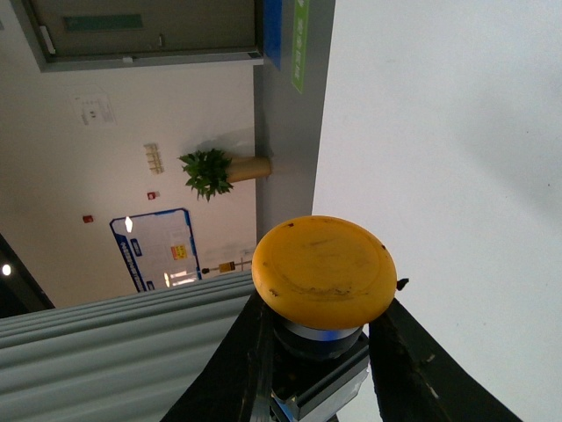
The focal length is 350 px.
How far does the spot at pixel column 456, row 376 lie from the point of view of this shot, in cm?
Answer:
about 6.5 centimeters
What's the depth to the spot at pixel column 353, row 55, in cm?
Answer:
about 36.7 centimeters
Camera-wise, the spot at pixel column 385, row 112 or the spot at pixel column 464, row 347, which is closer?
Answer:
the spot at pixel column 464, row 347
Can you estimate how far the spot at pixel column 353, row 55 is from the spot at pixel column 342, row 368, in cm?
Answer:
about 34.8 centimeters
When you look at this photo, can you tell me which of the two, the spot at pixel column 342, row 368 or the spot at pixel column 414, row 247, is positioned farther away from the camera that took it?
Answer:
the spot at pixel column 414, row 247
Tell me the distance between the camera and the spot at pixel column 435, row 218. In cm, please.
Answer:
about 28.8 centimeters
